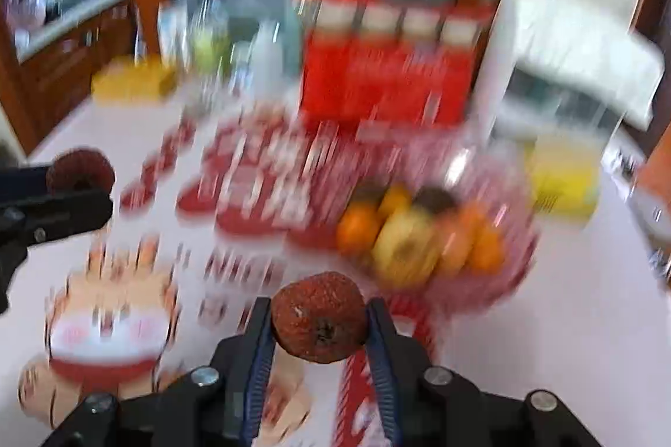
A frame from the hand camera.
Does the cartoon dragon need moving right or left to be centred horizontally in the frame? right
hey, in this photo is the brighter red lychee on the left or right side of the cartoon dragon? right
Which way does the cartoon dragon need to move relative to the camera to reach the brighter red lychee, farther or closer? closer
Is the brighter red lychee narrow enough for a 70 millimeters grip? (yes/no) yes
